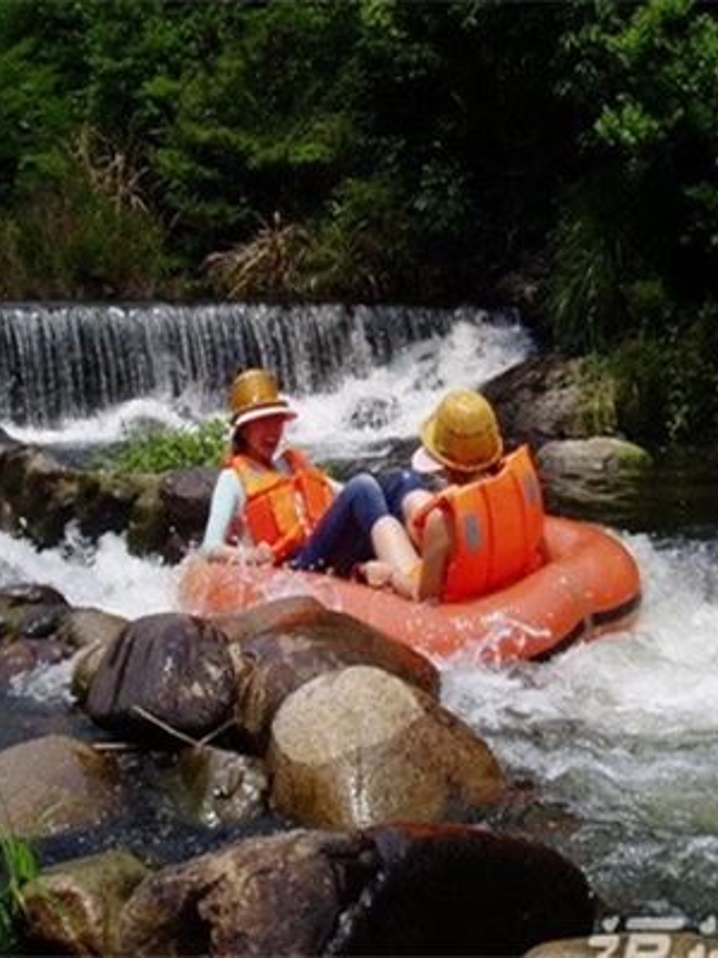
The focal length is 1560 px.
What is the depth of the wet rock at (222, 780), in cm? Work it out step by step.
Endpoints: (178, 781), (268, 781)
Real span ≈ 25.0 cm
Span in the image = 268 - 178 = 90 px
Distance from the camera = focal length · real span / span in the image = 1560 · 25.0 / 90 = 433.3 cm
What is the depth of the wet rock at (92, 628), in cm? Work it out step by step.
Endpoints: (59, 625), (125, 625)
Real span ≈ 24.8 cm
Span in the image = 125 - 59 = 66 px
Distance from the camera = focal length · real span / span in the image = 1560 · 24.8 / 66 = 586.2 cm
